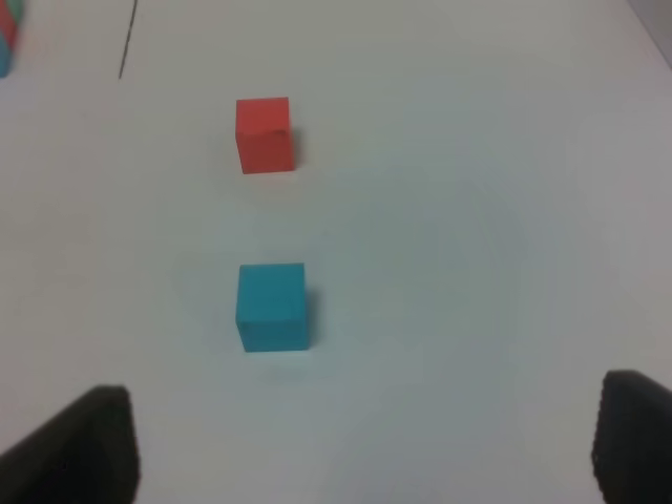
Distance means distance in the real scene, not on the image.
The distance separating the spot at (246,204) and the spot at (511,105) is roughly 231 mm.
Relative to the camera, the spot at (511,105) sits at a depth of 516 mm.
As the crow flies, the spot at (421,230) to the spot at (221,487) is 212 mm.
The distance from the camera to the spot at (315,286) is 416 mm.
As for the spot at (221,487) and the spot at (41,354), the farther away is the spot at (41,354).
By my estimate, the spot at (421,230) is 440 mm from the camera.
